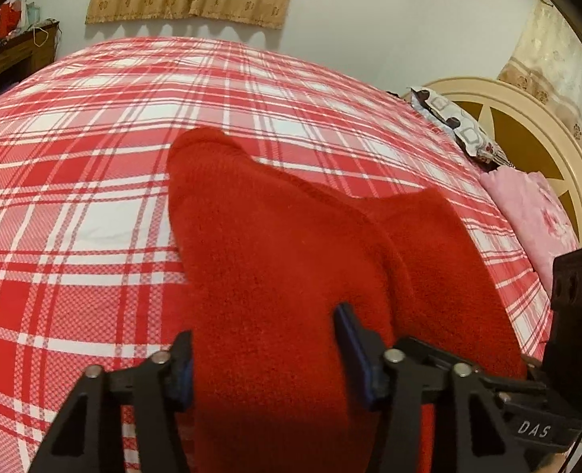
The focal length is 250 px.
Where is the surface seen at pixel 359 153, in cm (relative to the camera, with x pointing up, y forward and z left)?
(12.4, 34.1, -10.2)

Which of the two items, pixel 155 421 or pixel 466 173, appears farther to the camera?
pixel 466 173

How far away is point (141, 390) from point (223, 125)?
276mm

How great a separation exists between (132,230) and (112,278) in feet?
0.12

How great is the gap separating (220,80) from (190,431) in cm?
49.4

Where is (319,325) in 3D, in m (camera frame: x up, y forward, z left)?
(-0.039, 0.102, -0.013)

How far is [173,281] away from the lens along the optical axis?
12.6 cm

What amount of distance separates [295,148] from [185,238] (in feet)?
0.66

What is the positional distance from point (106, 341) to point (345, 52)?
225.8cm

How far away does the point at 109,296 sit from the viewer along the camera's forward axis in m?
0.10

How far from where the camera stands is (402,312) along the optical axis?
5.57 inches

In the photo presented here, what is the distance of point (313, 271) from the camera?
12.6 cm

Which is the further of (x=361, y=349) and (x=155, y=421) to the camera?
(x=361, y=349)

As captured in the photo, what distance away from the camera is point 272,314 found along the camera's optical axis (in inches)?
3.72

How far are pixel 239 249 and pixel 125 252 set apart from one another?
79 millimetres

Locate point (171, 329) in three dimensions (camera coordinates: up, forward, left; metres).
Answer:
(-0.048, 0.109, 0.061)

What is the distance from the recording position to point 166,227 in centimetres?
14.7

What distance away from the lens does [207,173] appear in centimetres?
14.0

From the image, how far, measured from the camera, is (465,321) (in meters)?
0.13

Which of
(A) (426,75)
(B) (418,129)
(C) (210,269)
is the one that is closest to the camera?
(C) (210,269)

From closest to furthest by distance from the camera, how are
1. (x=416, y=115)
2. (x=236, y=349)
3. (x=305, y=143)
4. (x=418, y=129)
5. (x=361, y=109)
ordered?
1. (x=236, y=349)
2. (x=305, y=143)
3. (x=361, y=109)
4. (x=418, y=129)
5. (x=416, y=115)

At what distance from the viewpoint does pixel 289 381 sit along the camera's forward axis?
7.8cm
